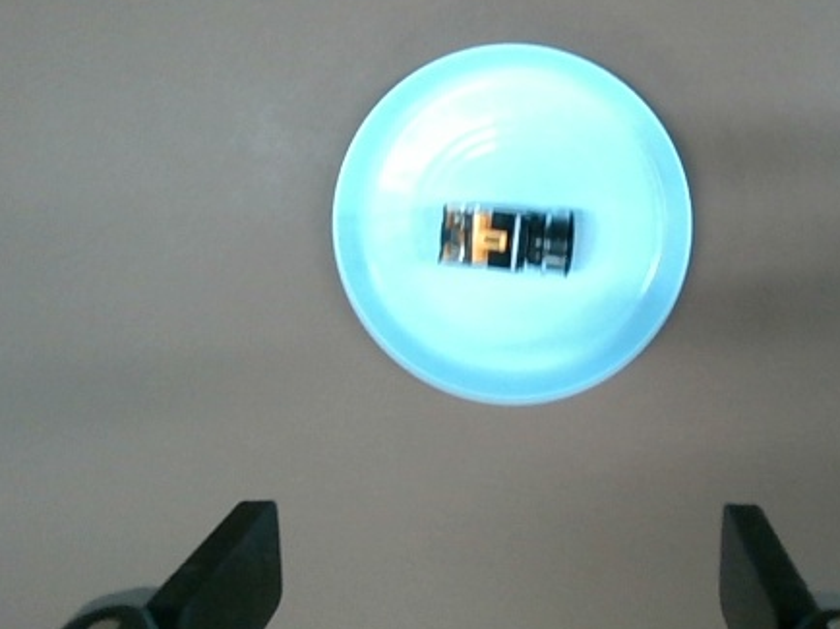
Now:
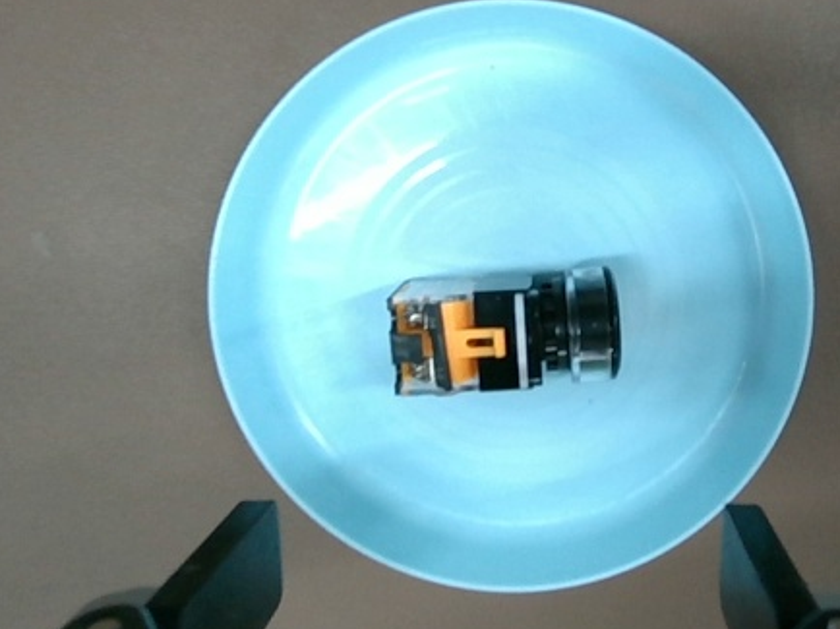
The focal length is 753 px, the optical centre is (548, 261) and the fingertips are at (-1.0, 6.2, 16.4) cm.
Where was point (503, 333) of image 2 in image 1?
[506, 236]
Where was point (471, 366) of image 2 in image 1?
[484, 254]
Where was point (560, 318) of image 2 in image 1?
[540, 235]
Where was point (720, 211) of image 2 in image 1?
[646, 193]
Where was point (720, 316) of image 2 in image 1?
[635, 257]
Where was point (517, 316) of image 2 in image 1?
[516, 228]
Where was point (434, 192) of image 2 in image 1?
[478, 152]
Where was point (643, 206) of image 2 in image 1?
[600, 182]
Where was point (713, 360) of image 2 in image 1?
[626, 283]
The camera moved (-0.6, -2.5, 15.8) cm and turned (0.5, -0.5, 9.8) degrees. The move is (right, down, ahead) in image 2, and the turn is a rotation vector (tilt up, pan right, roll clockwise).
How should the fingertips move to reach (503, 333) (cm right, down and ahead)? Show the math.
Same point in image 1: (506, 236)
Lens distortion: small
With the camera's turn undone = (506, 236) rotated by (-0.5, 0.5, -9.8) degrees = (509, 250)
Shift in y = 250 − 333 = -83 px
Pixels from centre = 250 − 261 = -11 px
Depth = (focal length × move down − pixels from centre × move ahead) ÷ shift = (753 × (-2.5) − (-11) × 15.8) ÷ (-83) = (-1882.5 − (-173.8)) ÷ (-83) = -1708.7 ÷ (-83) = 20.6 cm
Right of the camera = (x − centre x) × depth ÷ focal length = (503 − 548) × 20.6 ÷ 753 = -1.2 cm
Down from the camera = (y − centre y) × depth ÷ focal length = (333 − 261) × 20.6 ÷ 753 = 2.0 cm
From the fingertips = (right, down, depth) − fingertips = (-1.2, 2.0, 20.6) − (-1.0, 6.2, 16.4) = (-0.2, -4.2, 4.2) cm
Between the fingers? no
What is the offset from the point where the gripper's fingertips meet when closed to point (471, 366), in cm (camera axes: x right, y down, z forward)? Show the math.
Same point in image 1: (484, 254)
Lens distortion: small
With the camera's turn undone = (484, 254) rotated by (-0.5, 0.5, -9.8) degrees = (491, 271)
Shift in y = 271 − 366 = -95 px
Pixels from centre = 271 − 261 = 10 px
Depth = (focal length × move down − pixels from centre × move ahead) ÷ shift = (753 × (-2.5) − 10 × 15.8) ÷ (-95) = (-1882.5 − 158) ÷ (-95) = -2040.5 ÷ (-95) = 21.5 cm
Right of the camera = (x − centre x) × depth ÷ focal length = (471 − 548) × 21.5 ÷ 753 = -2.2 cm
Down from the camera = (y − centre y) × depth ÷ focal length = (366 − 261) × 21.5 ÷ 753 = 3.0 cm
From the fingertips = (right, down, depth) − fingertips = (-2.2, 3.0, 21.5) − (-1.0, 6.2, 16.4) = (-1.2, -3.2, 5.1) cm
Between the fingers? no
